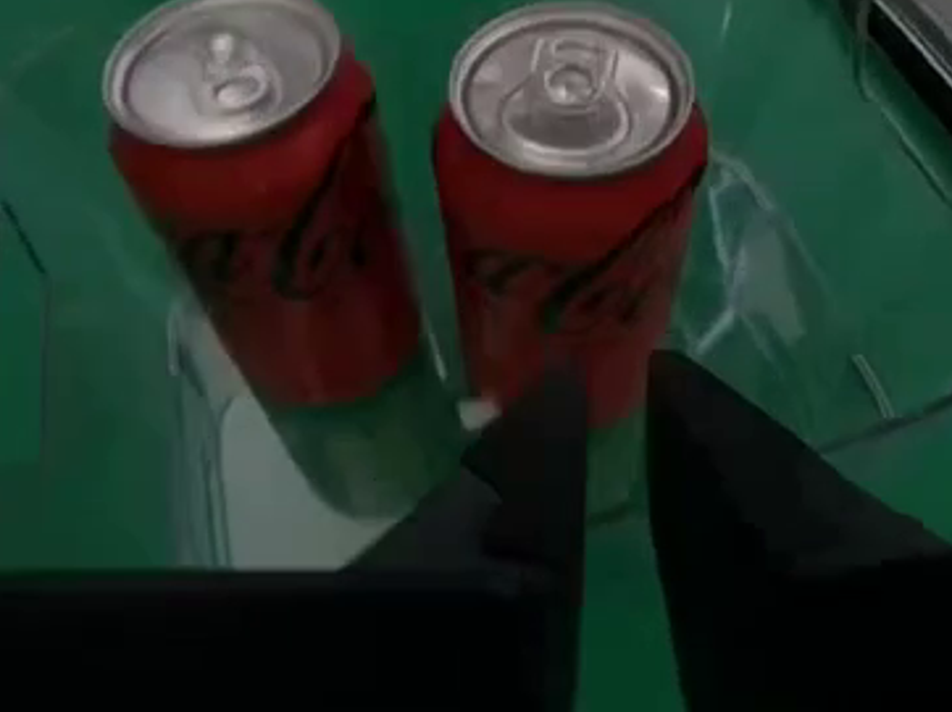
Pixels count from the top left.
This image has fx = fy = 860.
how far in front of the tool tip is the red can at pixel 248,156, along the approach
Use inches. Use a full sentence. For the fingertips to be even with the red can at pixel 248,156, the arm must advance 3.4 in.
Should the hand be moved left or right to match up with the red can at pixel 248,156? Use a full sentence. From the hand's current position, the red can at pixel 248,156 is to the left.
